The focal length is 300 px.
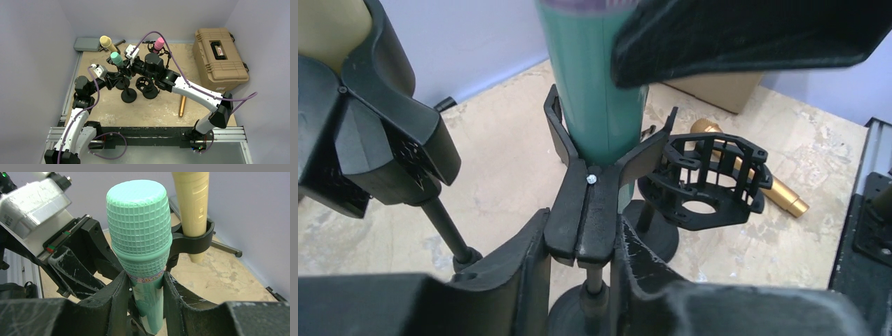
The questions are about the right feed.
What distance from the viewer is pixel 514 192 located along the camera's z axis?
18.80 inches

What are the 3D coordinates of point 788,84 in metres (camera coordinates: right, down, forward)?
(0.463, -0.211, 0.730)

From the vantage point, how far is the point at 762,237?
0.452 metres

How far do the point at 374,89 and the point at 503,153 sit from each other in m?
0.434

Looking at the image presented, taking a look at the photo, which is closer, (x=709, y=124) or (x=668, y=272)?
(x=668, y=272)

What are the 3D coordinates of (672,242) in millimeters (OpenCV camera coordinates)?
(102, 101, 420)

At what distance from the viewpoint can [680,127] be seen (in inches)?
24.23

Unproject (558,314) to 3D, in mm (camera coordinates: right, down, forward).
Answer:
(-49, 168, 351)

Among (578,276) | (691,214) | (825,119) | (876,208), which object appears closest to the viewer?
(691,214)

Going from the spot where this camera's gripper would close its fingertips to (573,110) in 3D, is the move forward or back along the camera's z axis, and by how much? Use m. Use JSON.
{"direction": "back", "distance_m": 0.032}

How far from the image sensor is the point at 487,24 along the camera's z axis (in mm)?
621

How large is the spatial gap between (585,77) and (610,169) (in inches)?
1.83

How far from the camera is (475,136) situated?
0.559m

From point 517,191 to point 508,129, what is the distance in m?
0.155

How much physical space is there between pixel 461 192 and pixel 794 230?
20.57 inches

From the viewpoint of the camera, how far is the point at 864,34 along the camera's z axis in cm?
8.8

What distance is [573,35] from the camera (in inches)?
3.19

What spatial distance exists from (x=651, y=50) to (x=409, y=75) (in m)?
0.129

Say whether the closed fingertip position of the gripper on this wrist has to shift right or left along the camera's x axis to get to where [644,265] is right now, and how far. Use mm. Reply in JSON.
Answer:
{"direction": "right", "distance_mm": 21}

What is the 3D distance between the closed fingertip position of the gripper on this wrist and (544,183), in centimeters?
35.4

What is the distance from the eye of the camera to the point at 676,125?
2.024 feet

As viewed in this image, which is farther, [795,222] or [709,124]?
[709,124]

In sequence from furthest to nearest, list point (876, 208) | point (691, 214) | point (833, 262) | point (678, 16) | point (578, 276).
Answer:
point (876, 208) > point (833, 262) > point (578, 276) > point (691, 214) > point (678, 16)

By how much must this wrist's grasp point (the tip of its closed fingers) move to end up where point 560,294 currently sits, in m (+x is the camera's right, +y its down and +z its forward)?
(-0.040, 0.131, 0.227)

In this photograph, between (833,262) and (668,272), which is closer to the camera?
(668,272)

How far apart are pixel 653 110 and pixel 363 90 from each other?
1.908 ft

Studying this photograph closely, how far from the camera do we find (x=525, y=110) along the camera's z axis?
618 mm
